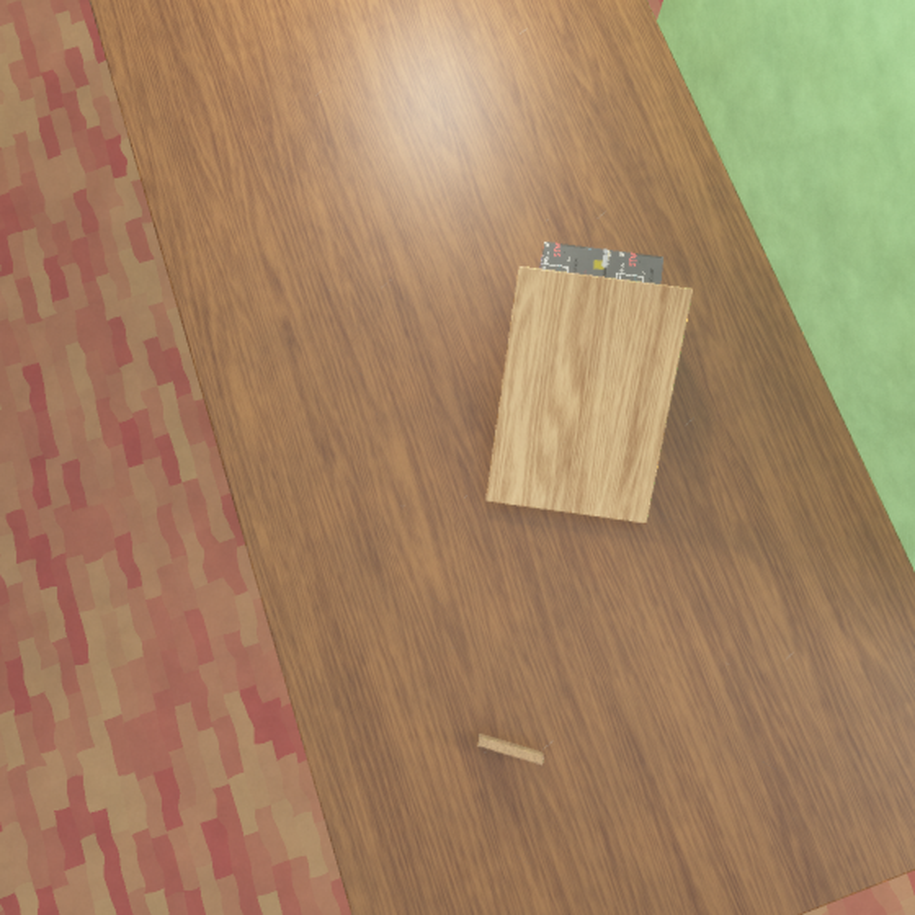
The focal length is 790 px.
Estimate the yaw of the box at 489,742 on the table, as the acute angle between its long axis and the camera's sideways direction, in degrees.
16

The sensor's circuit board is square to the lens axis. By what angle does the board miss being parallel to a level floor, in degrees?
13

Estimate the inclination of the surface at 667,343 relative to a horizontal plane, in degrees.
28

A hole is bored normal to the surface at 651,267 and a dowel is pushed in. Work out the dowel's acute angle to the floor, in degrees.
90

